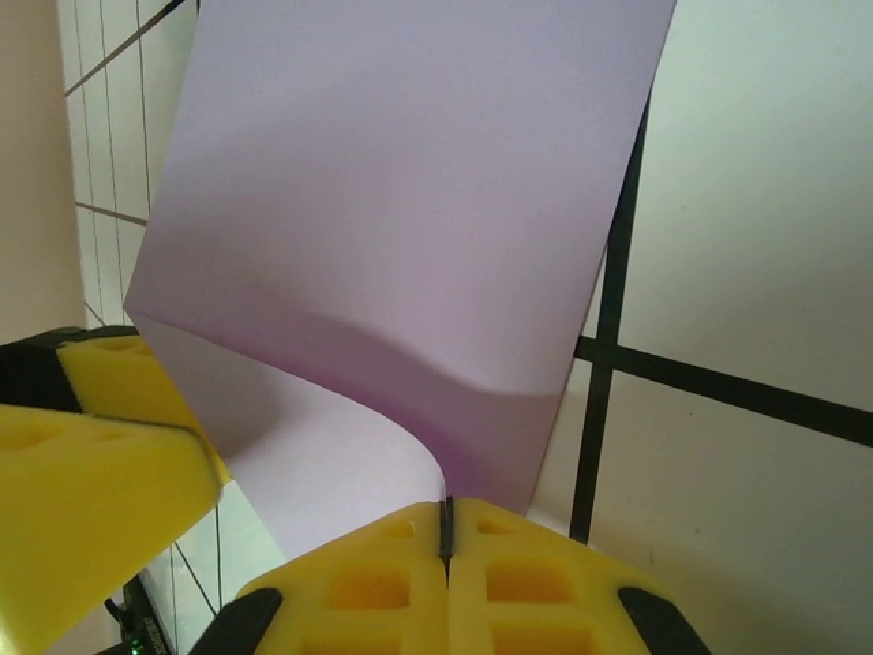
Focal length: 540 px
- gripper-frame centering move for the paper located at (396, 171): left: 1 cm, up: 5 cm
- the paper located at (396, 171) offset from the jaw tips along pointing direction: 5 cm
